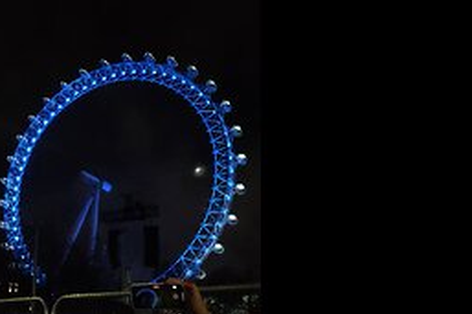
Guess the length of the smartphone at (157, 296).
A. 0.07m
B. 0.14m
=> B
